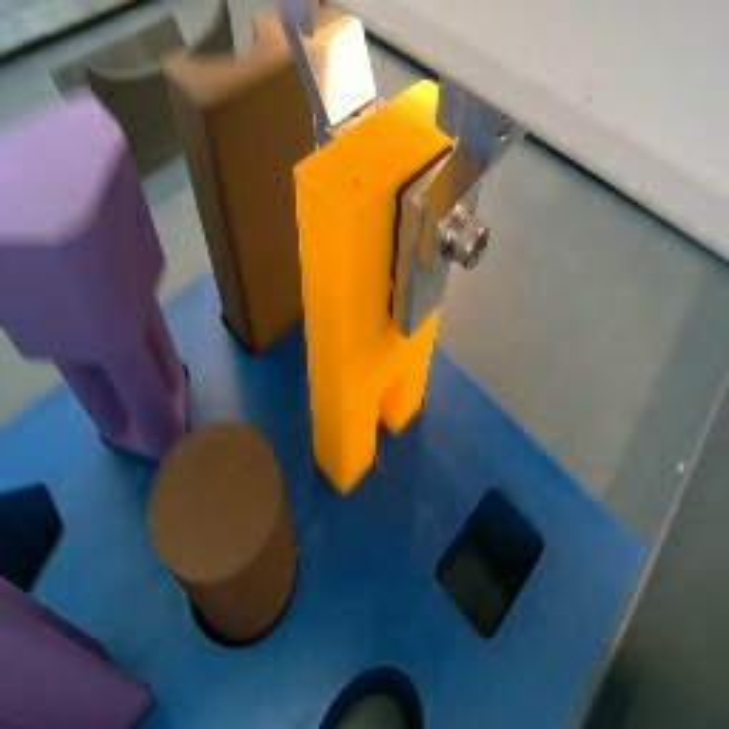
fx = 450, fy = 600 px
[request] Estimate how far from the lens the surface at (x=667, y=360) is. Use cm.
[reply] 29 cm
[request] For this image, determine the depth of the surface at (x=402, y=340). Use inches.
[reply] 6 in
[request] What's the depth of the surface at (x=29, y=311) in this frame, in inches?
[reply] 5 in
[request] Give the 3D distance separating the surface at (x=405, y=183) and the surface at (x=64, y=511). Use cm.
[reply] 17 cm
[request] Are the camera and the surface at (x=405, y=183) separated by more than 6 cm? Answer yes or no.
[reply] Yes
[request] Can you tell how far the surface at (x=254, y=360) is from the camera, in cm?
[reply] 22 cm
